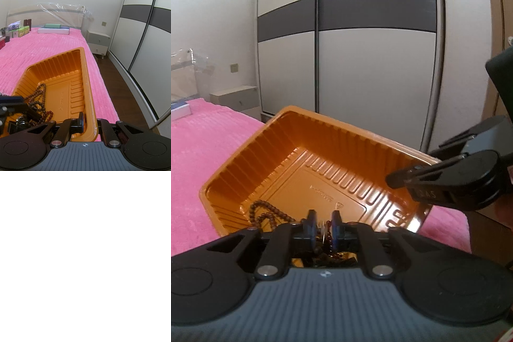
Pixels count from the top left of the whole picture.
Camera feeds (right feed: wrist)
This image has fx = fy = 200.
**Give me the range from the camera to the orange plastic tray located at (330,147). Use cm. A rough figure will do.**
27

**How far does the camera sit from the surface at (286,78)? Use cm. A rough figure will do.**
153

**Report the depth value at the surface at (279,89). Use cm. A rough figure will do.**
165

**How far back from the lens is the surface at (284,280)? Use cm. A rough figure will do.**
5

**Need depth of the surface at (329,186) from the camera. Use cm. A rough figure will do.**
26

